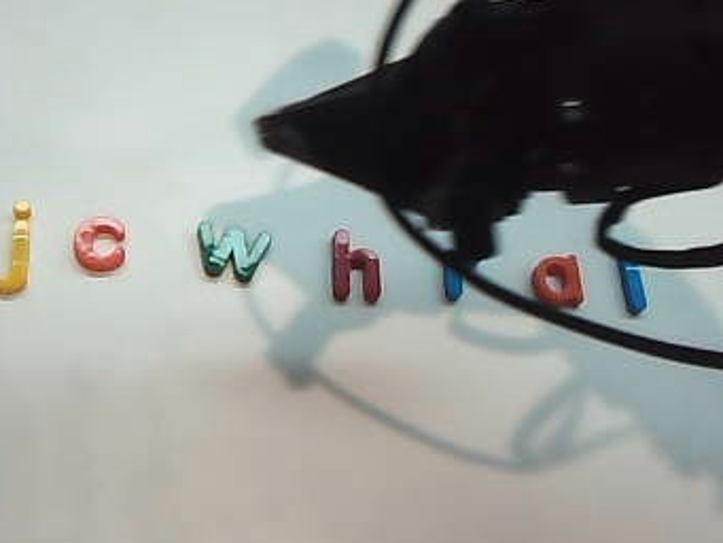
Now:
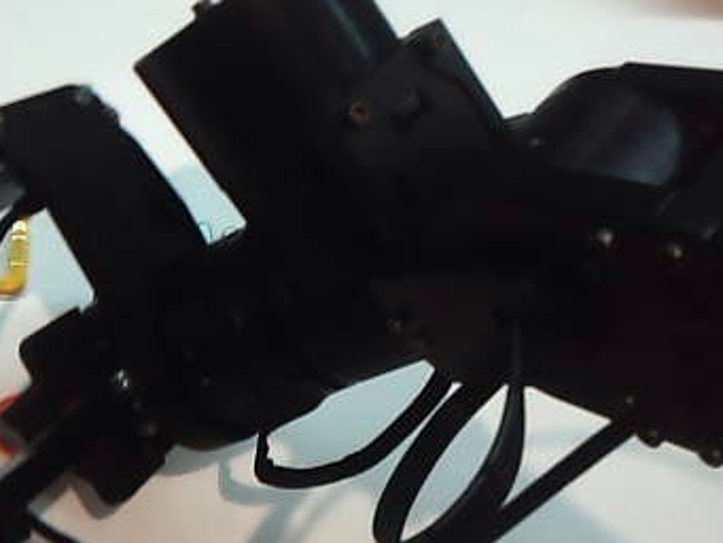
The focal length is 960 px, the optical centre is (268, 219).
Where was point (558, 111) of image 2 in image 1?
moved
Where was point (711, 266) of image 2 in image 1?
moved
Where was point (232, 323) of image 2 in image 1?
moved
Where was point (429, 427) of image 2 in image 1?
moved
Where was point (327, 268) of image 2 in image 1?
moved
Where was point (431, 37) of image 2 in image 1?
moved
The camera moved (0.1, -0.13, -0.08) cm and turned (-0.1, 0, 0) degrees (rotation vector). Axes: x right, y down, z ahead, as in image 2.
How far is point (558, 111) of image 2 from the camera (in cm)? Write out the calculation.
Same point in image 1: it moved, so can't triangulate
Estimated depth: about 21.9 cm
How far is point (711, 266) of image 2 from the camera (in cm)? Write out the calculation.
Same point in image 1: it moved, so can't triangulate
Estimated depth: about 17.0 cm
